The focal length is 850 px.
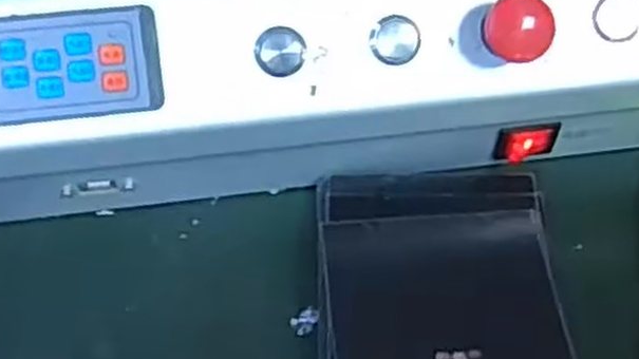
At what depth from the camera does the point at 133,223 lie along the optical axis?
424 mm

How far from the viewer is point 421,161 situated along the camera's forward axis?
1.410 feet

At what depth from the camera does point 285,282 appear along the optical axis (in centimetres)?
40.2

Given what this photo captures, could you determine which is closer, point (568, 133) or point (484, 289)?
point (484, 289)

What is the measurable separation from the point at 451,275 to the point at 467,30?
4.35 inches

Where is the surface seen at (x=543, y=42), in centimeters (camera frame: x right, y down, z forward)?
(9.4, -5.7, 35.1)

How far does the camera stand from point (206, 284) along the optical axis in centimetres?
40.5

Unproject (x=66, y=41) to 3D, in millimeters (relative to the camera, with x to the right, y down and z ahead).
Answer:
(-103, -56, 346)

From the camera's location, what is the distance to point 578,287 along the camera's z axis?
0.409 m

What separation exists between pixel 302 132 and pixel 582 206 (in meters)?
0.161

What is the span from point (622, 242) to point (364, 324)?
0.143 m

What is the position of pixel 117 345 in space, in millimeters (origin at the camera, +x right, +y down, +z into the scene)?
(-92, 76, 395)

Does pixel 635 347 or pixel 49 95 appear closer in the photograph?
pixel 49 95

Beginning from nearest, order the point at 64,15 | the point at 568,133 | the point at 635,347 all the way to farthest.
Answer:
the point at 64,15, the point at 635,347, the point at 568,133

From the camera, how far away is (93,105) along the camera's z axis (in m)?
0.349

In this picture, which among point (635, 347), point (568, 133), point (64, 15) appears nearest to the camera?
point (64, 15)

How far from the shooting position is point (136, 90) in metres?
0.351

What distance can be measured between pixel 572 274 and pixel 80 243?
241 millimetres

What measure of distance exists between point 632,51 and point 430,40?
0.298 ft

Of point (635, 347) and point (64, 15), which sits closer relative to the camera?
point (64, 15)

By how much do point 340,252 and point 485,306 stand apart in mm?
70

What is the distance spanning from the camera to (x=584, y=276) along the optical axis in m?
0.412

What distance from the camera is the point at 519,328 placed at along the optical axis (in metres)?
0.368
